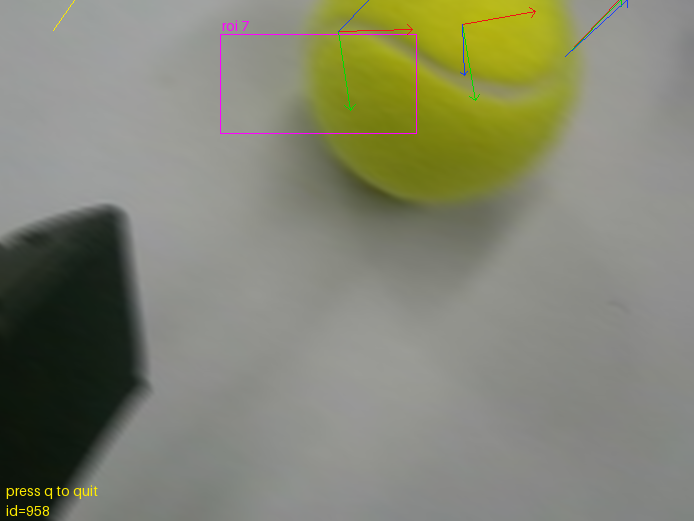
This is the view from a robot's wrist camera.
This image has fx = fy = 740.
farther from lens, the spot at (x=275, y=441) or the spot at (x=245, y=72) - the spot at (x=245, y=72)
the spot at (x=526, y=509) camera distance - 17.7cm
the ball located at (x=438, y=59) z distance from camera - 14.9cm
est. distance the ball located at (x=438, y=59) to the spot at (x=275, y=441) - 9.1cm
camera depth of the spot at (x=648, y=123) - 24.4cm
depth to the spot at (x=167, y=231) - 18.0cm
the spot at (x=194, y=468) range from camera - 16.1cm
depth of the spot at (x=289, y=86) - 20.7cm
